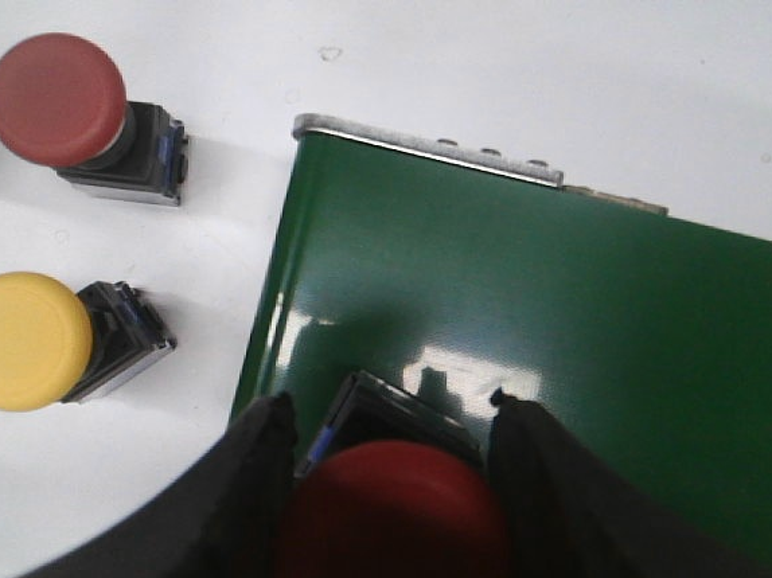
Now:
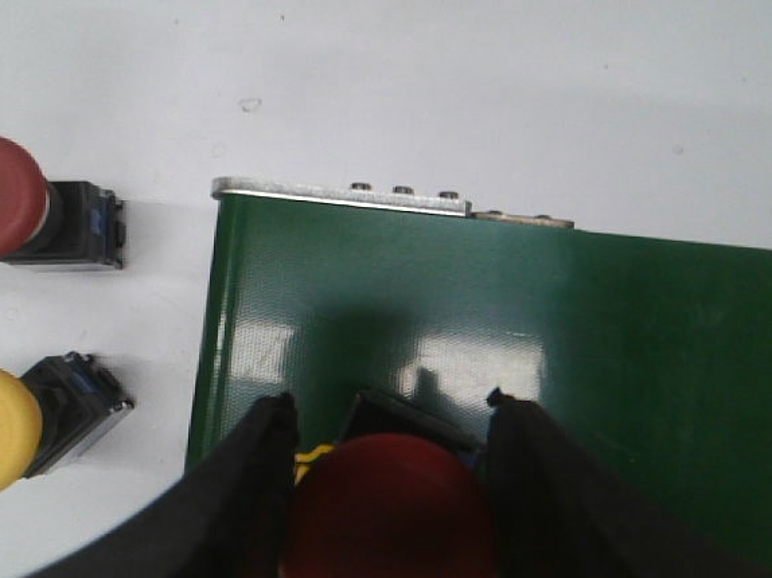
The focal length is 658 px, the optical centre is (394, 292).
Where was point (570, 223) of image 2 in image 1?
[663, 209]
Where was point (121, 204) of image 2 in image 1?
[187, 139]
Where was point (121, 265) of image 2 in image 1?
[179, 202]
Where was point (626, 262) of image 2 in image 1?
[718, 259]
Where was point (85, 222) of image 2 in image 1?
[154, 148]
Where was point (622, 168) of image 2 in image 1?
[706, 169]
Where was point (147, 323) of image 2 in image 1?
[198, 264]
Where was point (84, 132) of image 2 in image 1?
[158, 60]
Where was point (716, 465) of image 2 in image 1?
out of view
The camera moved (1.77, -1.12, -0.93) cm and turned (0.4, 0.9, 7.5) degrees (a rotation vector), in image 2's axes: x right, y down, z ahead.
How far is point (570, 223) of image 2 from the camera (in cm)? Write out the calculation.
In image 1: (663, 209)
Lens distortion: small
Without the rotation = (663, 209) rotated by (-0.4, -0.9, -7.5) degrees = (638, 181)
Parallax in x = 638 − 570 = 68 px
Pixels from centre = 638 − 394 = 244 px
Depth = (focal length × move right − pixels from centre × move ahead) ÷ parallax = (658 × 1.77 − 244 × (-0.93)) ÷ 68 = (1164.66 − (-226.92)) ÷ 68 = 1391.58 ÷ 68 = 20.5 cm
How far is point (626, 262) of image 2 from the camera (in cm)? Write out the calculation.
In image 1: (718, 259)
Lens distortion: small
Without the rotation = (718, 259) rotated by (-0.4, -0.9, -7.5) degrees = (698, 223)
Parallax in x = 698 − 626 = 72 px
Pixels from centre = 698 − 394 = 304 px
Depth = (focal length × move right − pixels from centre × move ahead) ÷ parallax = (658 × 1.77 − 304 × (-0.93)) ÷ 72 = (1164.66 − (-282.72)) ÷ 72 = 1447.38 ÷ 72 = 20.1 cm
